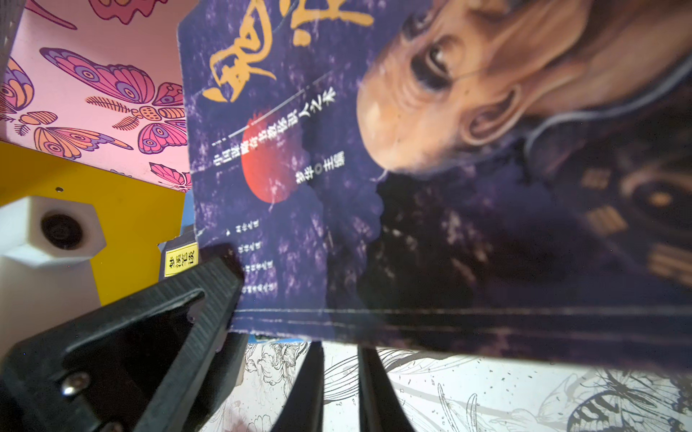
The distance between the camera and pixel (406, 165) comes out to 6.2 centimeters.
A string stretched from pixel (252, 100) to pixel (498, 151) would measure 8.8 centimeters.
The distance between the camera and pixel (93, 361) comes out to 9.5 centimeters.
